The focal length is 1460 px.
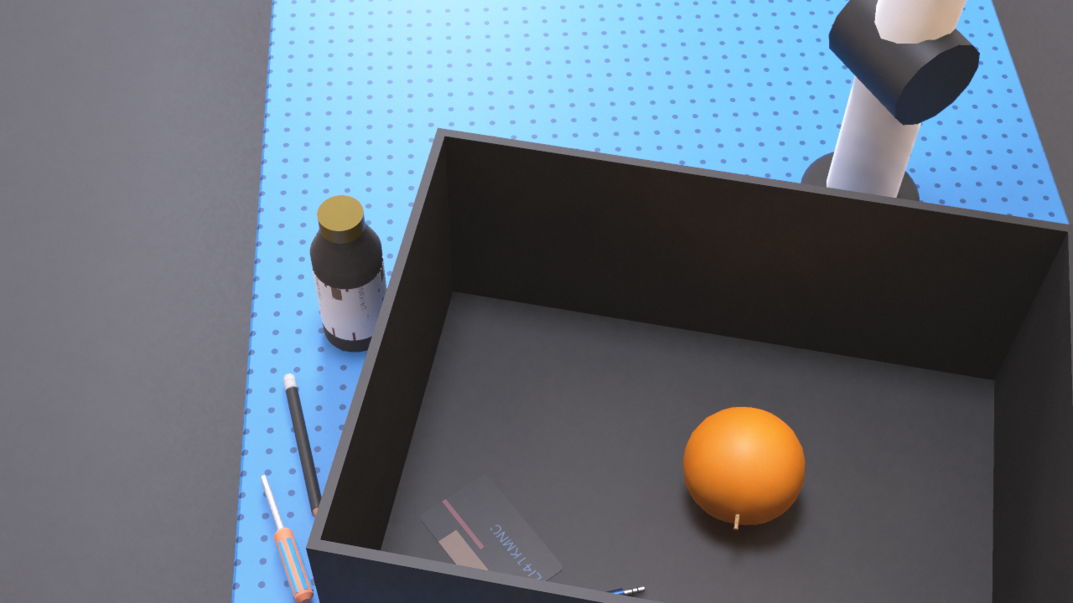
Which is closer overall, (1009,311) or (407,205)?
(1009,311)

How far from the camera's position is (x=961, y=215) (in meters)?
0.896

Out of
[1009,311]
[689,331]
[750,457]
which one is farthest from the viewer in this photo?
[689,331]

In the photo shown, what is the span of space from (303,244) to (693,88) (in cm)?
34.4

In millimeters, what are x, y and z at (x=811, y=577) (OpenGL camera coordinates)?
(176, -176, -935)

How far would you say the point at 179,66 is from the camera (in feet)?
6.914

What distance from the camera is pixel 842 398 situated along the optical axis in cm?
101.4

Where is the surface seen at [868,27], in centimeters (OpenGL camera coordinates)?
(21.5, 17.8, -94.8)

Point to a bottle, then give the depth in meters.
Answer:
(347,273), 0.962 meters

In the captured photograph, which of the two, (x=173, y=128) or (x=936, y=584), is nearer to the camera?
(x=936, y=584)

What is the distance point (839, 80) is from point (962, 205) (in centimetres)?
15.3

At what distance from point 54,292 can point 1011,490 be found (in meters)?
1.323

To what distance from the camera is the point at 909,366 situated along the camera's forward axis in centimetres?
103.1

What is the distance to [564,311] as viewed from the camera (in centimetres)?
105.4

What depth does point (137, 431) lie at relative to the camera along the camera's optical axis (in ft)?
5.747

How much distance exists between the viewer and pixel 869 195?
90.4cm

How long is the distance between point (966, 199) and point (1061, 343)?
28.4cm

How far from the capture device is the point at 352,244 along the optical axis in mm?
952
